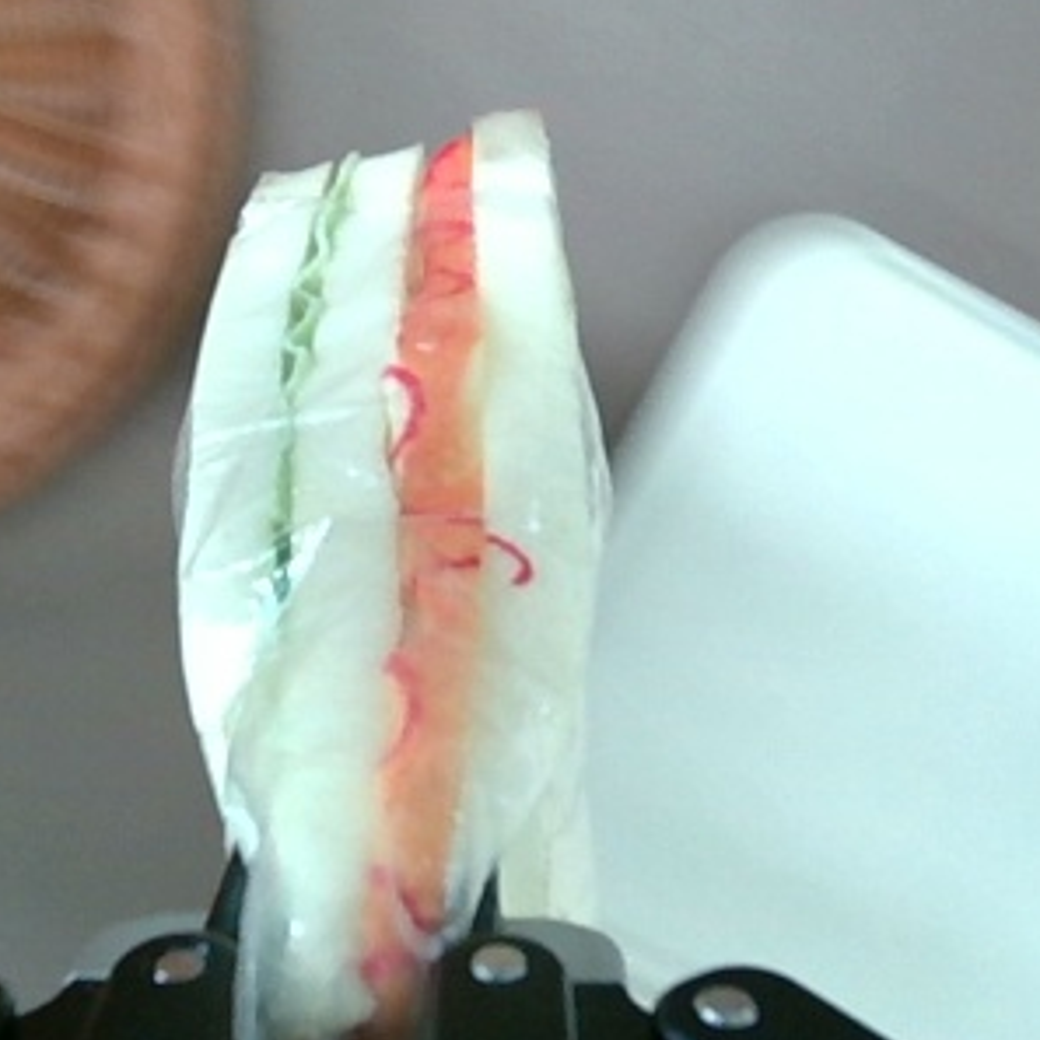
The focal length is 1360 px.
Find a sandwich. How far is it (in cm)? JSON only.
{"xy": [390, 618], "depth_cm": 14.2}
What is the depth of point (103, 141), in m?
0.40
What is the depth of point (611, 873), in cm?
46.1
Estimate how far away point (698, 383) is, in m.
0.43
